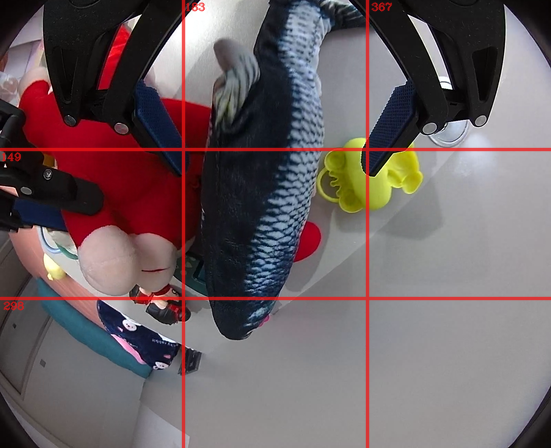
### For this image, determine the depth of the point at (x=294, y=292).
0.235 meters

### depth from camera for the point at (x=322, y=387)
0.145 meters

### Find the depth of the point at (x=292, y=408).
0.151 meters

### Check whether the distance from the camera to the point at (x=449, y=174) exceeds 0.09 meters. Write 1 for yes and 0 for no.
1

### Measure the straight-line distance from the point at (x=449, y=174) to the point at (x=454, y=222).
0.049 meters

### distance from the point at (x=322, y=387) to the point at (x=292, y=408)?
0.043 meters

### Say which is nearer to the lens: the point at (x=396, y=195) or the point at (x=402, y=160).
the point at (x=402, y=160)

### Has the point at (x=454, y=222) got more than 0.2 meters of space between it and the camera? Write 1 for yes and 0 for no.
0

